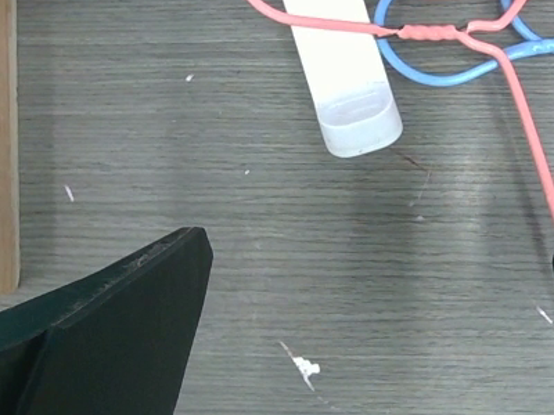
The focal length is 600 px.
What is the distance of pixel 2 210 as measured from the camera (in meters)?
0.262

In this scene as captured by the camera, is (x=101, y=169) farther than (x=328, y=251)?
Yes

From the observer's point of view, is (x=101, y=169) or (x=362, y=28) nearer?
(x=362, y=28)

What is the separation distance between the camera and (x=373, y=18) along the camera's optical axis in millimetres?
235

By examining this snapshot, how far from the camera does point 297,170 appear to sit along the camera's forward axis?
24.5 centimetres

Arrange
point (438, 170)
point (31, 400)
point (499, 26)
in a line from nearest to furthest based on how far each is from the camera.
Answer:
point (31, 400)
point (499, 26)
point (438, 170)

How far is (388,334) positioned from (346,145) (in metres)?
0.080

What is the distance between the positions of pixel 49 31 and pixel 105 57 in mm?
27

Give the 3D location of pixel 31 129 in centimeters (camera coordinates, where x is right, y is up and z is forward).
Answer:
(-10.1, 3.3, 27.0)

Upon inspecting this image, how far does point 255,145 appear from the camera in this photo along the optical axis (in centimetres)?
24.9

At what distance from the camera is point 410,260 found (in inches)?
9.30

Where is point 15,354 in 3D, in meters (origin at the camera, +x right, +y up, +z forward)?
(-0.032, -0.019, 0.084)

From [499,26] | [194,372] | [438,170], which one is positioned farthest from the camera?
[194,372]

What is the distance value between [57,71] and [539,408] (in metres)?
0.241

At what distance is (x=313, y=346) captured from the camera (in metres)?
0.247

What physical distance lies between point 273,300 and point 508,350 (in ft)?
0.318

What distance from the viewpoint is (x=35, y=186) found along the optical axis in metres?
0.271

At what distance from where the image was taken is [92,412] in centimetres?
10.3

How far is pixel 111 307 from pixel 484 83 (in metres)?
0.174

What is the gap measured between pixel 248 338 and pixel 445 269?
85mm

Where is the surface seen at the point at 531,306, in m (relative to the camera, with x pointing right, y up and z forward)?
(0.101, -0.040, 0.226)

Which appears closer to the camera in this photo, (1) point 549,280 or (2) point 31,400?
(2) point 31,400

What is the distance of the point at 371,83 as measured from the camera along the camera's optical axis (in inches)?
8.43
